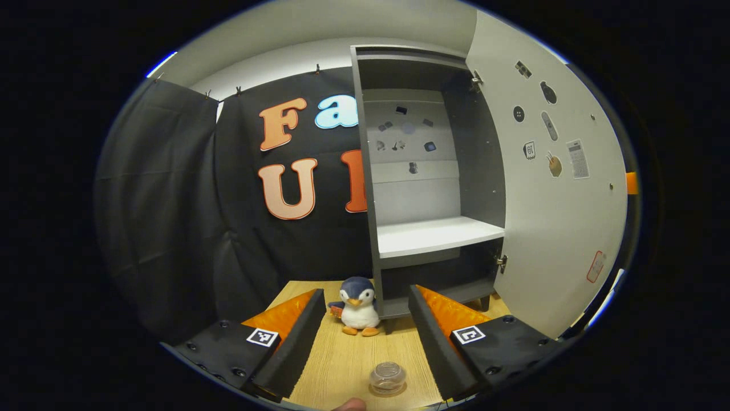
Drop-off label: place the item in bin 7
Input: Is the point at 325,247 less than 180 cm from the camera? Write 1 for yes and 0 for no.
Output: 1
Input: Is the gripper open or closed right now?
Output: It's open.
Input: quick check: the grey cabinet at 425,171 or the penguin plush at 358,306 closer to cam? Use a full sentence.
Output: Between the grey cabinet at 425,171 and the penguin plush at 358,306, the lens is nearest to the penguin plush.
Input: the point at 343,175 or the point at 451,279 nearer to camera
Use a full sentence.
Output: Weighing the point at 343,175 against the point at 451,279 for camera distance, the nearer is the point at 451,279.
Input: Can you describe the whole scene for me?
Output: A grey cabinet with its white door swung open stands on a light wooden surface, with stickers on its door and inner back wall. Large letters hang on black fabric behind it. Between the two black and orange gripper jaws are a plush toy and a small clear round container.
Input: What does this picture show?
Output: It shows a gripper's view of a wooden tabletop with a penguin toy, a small clear container and an open cabinet in front of a black cloth backdrop.
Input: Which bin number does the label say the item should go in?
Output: The label says it should go in bin 7.
